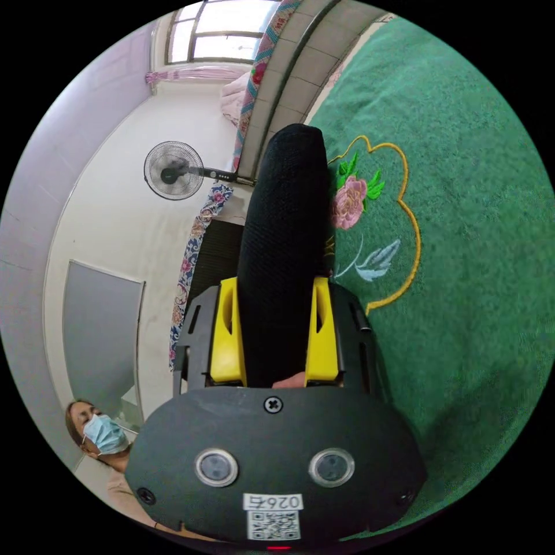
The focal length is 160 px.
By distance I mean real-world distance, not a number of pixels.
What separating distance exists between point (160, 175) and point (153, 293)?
102.2cm

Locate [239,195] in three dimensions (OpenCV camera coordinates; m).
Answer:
(-0.423, -0.895, 1.533)

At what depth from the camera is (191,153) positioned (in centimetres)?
81.5

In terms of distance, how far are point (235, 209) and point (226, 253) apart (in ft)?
1.651

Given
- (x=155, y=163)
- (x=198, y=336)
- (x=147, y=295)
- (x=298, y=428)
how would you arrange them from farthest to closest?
(x=147, y=295)
(x=155, y=163)
(x=198, y=336)
(x=298, y=428)

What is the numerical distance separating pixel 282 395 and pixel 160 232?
5.793 ft

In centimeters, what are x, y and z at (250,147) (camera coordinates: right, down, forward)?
(-24.0, -109.2, 104.6)

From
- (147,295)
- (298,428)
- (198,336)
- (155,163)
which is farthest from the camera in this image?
(147,295)

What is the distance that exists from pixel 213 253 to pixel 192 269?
229 mm

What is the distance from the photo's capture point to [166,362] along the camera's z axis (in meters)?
1.251

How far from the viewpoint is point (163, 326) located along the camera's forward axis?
4.158 ft

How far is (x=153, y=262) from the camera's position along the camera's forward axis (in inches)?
49.64

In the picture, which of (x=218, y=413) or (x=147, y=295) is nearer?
(x=218, y=413)

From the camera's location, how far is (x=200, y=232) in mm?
1284

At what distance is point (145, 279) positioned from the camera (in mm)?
1235

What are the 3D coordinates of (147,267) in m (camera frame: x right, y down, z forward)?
(-1.256, -0.135, 1.240)

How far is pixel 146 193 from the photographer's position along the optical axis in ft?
4.019

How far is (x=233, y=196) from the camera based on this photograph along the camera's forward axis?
1508mm

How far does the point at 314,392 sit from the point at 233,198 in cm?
177.3

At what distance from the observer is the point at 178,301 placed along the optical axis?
1.218m

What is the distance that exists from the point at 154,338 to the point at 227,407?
1.757 metres

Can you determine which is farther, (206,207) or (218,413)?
(206,207)

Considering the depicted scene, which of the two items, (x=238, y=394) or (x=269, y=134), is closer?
(x=238, y=394)
